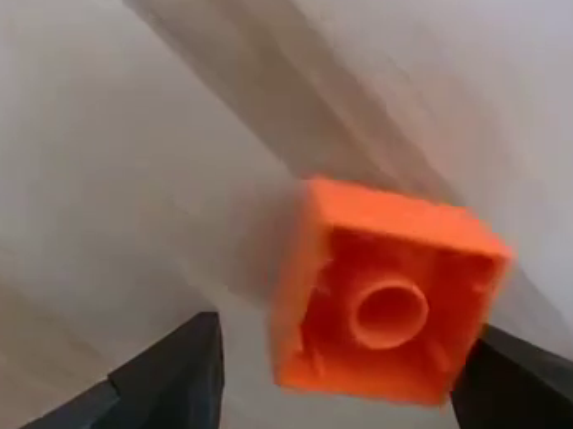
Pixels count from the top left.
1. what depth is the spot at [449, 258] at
8 centimetres
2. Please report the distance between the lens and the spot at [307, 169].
10 centimetres
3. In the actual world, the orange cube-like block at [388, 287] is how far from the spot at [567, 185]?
5 centimetres
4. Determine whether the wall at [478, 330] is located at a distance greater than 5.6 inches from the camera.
no
